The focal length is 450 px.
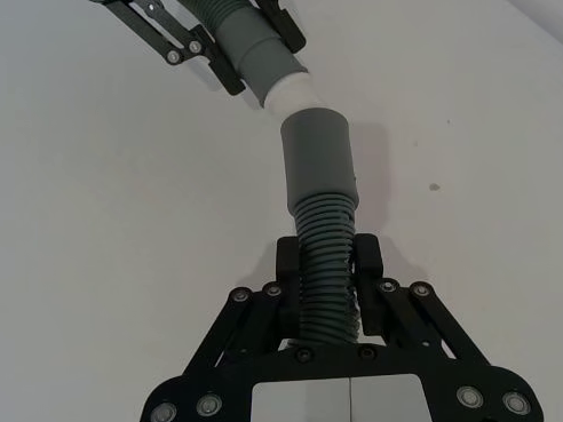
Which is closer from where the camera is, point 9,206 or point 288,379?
point 288,379

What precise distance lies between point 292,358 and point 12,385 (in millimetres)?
169

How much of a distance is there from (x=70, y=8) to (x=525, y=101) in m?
0.300

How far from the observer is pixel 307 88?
20.1 cm

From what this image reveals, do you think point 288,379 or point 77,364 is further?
point 77,364

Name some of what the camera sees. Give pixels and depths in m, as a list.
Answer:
- ribbed pipe (323, 259): 0.165 m

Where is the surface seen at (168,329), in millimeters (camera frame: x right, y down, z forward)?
(-54, 57, 221)

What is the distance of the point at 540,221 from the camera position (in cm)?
23.1

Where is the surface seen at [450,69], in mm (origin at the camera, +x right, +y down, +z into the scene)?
(105, -89, 272)

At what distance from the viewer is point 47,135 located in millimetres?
267

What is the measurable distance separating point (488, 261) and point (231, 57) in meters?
0.163

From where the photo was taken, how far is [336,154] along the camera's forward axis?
182mm

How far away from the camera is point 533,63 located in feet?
0.897

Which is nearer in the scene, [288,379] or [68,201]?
[288,379]

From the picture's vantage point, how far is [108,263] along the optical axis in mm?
236

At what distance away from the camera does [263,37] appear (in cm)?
20.6

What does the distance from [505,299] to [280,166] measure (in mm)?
135

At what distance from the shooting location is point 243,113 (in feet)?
0.871
